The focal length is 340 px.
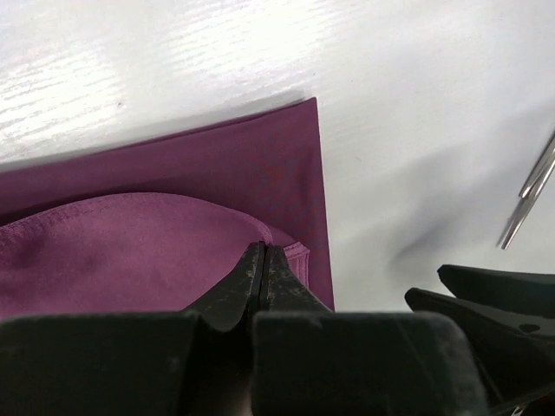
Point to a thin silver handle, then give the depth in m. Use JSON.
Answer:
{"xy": [526, 190], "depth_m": 0.288}

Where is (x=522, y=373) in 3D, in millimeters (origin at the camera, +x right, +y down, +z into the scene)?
(126, 84, 175)

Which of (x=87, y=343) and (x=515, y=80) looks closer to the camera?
(x=87, y=343)

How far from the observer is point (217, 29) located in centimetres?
15.9

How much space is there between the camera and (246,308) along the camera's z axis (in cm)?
8.0

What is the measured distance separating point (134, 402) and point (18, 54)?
0.536 feet

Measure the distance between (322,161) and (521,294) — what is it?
0.501ft

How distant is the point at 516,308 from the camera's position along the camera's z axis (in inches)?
8.59

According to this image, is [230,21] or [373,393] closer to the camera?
[373,393]

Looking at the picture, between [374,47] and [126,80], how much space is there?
13.3 centimetres

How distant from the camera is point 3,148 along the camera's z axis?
14.6 centimetres

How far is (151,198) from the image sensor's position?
170mm

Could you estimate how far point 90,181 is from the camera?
6.26 inches

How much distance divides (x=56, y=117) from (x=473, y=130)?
257mm

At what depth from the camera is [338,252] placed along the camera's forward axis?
239mm

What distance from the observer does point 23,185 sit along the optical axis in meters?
0.150

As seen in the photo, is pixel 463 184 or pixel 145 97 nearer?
pixel 145 97

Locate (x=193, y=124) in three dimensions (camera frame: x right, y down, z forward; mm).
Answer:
(-44, -45, 171)
